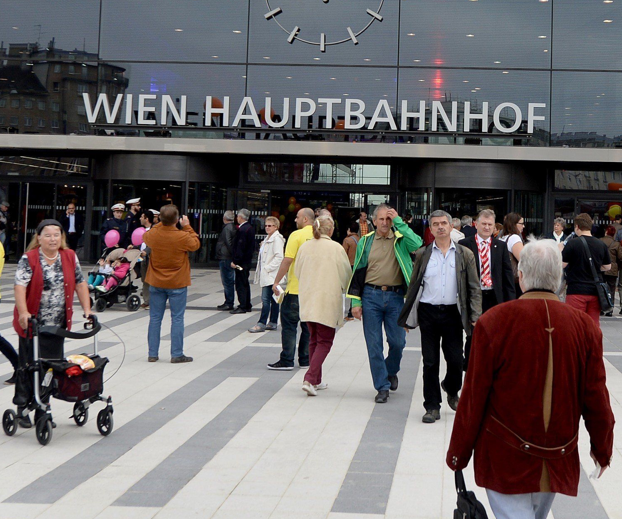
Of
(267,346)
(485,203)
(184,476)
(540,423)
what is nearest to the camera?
(540,423)

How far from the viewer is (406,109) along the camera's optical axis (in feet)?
78.1

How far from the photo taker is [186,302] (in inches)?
480

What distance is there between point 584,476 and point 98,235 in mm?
21028

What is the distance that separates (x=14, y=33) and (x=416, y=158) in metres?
11.6

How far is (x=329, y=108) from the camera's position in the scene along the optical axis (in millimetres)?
24069

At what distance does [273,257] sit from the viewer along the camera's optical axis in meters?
13.0

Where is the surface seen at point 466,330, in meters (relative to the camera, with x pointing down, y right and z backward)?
(0.62, 1.38, -7.90)

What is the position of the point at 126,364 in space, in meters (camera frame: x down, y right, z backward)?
(1.21, -2.14, -11.00)

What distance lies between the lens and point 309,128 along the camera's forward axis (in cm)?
2419

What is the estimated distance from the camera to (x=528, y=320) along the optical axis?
3572mm

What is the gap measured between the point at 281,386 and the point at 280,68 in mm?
15904

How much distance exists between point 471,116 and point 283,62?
5.34 metres

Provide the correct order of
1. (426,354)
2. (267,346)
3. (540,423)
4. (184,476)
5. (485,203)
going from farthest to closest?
(485,203) → (267,346) → (426,354) → (184,476) → (540,423)

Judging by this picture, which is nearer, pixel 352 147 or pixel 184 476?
pixel 184 476

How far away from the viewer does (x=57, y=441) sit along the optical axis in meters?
7.47

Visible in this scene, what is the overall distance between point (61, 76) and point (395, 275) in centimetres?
1848

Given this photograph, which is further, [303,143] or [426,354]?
[303,143]

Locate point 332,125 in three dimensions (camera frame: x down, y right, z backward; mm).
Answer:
(-3639, 589, -24092)

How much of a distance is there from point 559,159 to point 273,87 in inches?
313

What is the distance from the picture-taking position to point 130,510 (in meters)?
5.71

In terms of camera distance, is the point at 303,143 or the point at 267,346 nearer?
the point at 267,346

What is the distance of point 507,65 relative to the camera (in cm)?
2332
